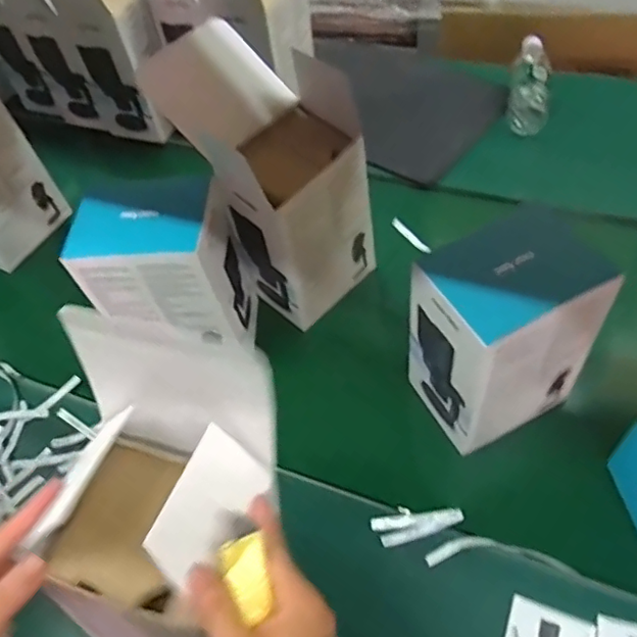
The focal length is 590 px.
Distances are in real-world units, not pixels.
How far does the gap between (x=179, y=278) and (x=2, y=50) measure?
0.797m

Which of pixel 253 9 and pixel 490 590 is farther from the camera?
pixel 253 9

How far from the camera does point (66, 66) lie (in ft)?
3.442

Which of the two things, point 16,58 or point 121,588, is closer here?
point 121,588

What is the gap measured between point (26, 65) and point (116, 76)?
25.1cm

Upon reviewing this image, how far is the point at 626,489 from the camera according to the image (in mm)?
600

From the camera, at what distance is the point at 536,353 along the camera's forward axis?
55.1cm

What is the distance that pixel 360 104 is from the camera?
92.0cm

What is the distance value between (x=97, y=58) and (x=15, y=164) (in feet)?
0.789

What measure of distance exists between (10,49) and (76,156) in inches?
9.11

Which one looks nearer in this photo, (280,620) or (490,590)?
(280,620)

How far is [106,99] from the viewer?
105.8cm

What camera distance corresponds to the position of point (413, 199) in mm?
901

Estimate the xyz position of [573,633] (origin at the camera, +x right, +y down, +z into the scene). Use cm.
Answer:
(24.1, 29.7, 55.2)

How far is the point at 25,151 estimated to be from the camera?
35.56 inches

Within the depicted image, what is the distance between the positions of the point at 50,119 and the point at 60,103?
0.318 ft

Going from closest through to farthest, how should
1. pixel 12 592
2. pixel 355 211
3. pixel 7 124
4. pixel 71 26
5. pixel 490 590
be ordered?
1. pixel 12 592
2. pixel 490 590
3. pixel 355 211
4. pixel 7 124
5. pixel 71 26

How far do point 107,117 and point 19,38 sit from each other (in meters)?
0.195

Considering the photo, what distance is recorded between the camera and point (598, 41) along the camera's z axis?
1.047 metres

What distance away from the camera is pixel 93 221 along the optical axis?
0.641m

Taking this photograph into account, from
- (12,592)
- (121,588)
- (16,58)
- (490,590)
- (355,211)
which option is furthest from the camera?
(16,58)

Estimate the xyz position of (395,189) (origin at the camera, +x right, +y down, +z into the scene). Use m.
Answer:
(0.119, -0.200, 0.905)

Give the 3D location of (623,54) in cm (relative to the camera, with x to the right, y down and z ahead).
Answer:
(55.0, -47.7, 105.7)
